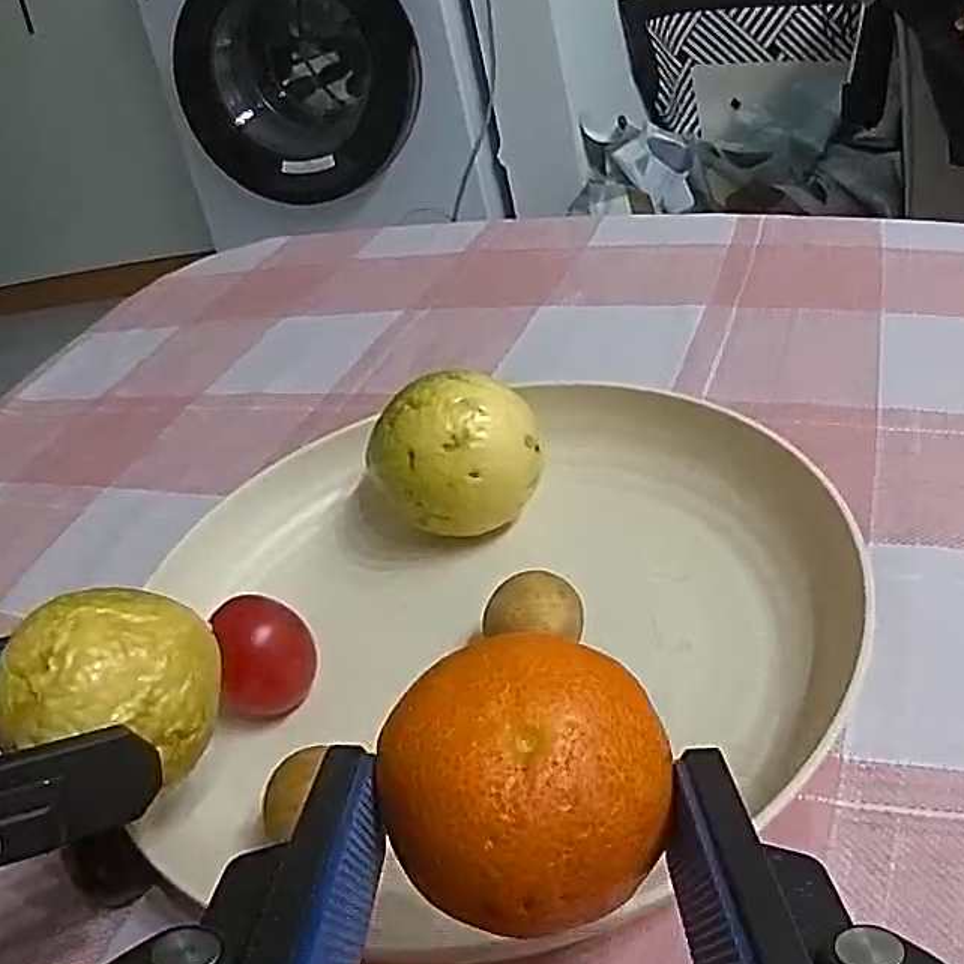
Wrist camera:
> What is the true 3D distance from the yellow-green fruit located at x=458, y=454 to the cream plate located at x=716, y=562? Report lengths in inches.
Estimated: 3.0 in.
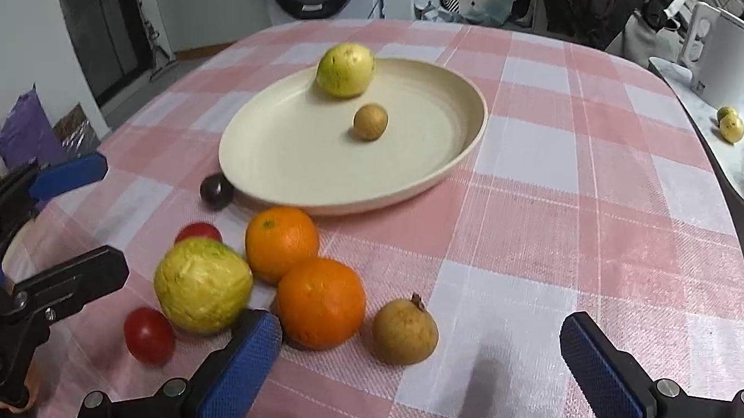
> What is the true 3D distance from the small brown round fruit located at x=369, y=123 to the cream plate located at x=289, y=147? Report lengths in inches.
Estimated: 2.6 in.
